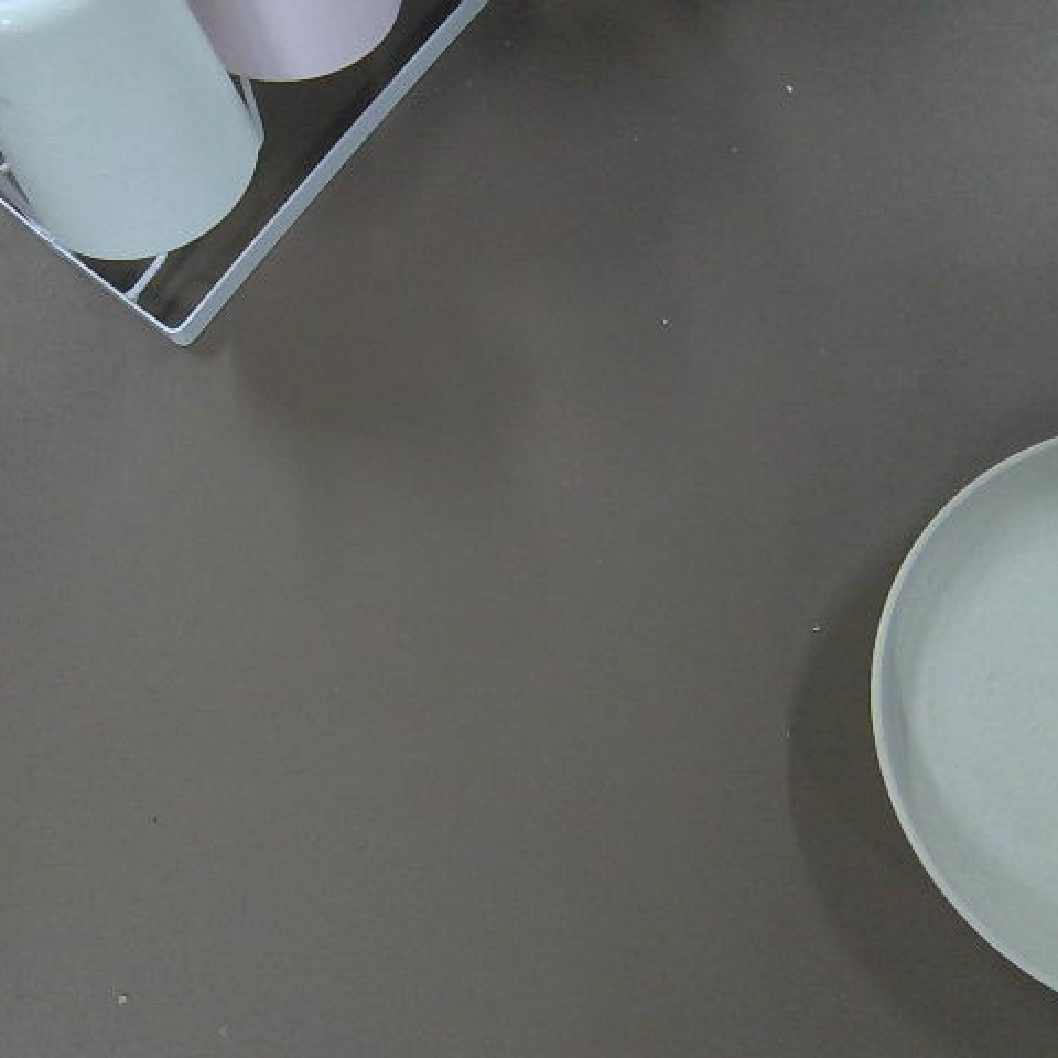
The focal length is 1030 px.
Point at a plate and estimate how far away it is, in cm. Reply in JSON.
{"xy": [1021, 728], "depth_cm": 35.6}
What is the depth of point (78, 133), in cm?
27.6
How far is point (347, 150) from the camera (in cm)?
40.9
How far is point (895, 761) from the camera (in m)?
0.34
